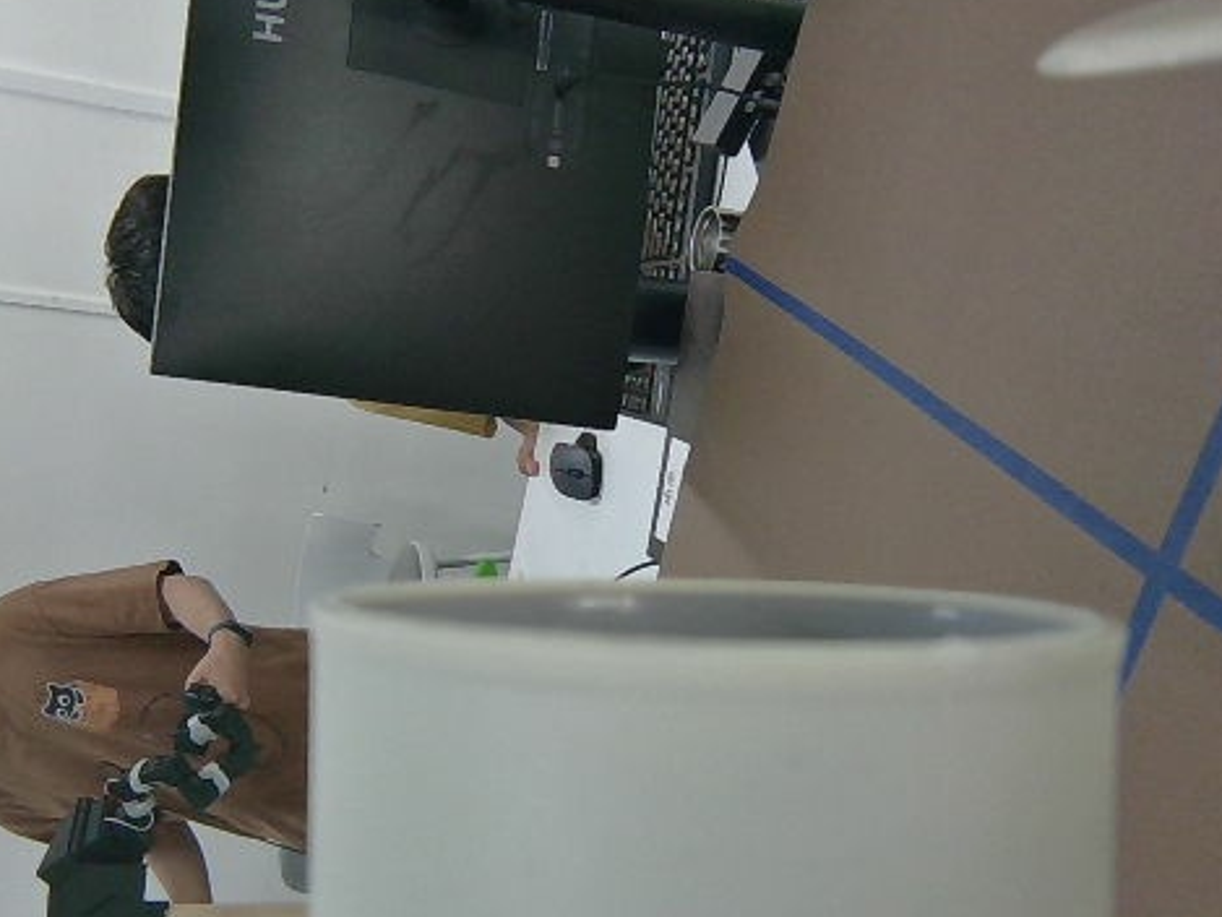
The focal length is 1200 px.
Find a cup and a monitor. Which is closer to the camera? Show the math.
Cup: at (704, 847), depth ~ 12.2 cm
Monitor: at (420, 118), depth ~ 79.2 cm
Comparison: 12.2 < 79.2
Closer to the camera: cup
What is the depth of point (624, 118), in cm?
84.3
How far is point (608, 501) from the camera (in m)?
1.271
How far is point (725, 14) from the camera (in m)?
0.756
